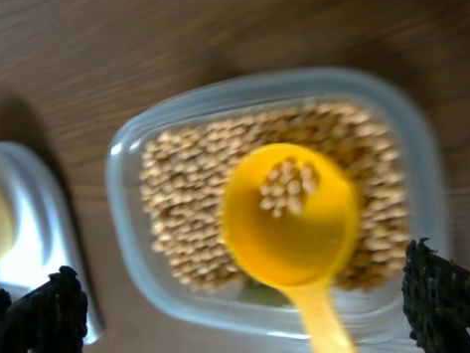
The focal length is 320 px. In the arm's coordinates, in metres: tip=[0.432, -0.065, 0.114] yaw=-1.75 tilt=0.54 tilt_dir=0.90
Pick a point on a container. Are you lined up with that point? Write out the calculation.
Container: pixel (241, 95)
Spot straight below the gripper: (302, 218)
Gap right in the image ≈ -0.025 m
Gap up in the image ≈ 0.059 m
Image right, in the arm's axes = (cos(yaw), sin(yaw)) = (cos(-1.75), sin(-1.75)) = (-0.178, -0.984)
Image up, in the arm's axes = (-sin(yaw), cos(yaw)) = (0.984, -0.178)
Move = gap right × image right + gap up × image up = -0.025 × (-0.178, -0.984) + 0.059 × (0.984, -0.178) = (0.063, 0.014) m
Goal = tip + move = (0.432, -0.065) + (0.063, 0.014) = (0.495, -0.051) m
Distance to move = √(0.063² + 0.014²) = 0.065 m
Lined up (within 0.02 m)? 0.065 ≥ 0.02, so no
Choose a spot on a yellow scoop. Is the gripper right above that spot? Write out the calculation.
Yellow scoop: pixel (292, 250)
Spot straight below the gripper: (302, 218)
Gap right in the image ≈ -0.002 m
Gap up in the image ≈ -0.015 m
Image right, in the arm's axes = (cos(yaw), sin(yaw)) = (cos(-1.75), sin(-1.75)) = (-0.178, -0.984)
Image up, in the arm's axes = (-sin(yaw), cos(yaw)) = (0.984, -0.178)
Move = gap right × image right + gap up × image up = -0.002 × (-0.178, -0.984) + (-0.015) × (0.984, -0.178) = (-0.014, 0.005) m
Goal = tip + move = (0.432, -0.065) + (-0.014, 0.005) = (0.418, -0.060) m
Distance to move = √((-0.014)² + 0.005²) = 0.015 m
Lined up (within 0.02 m)? 0.015 < 0.02, so yes
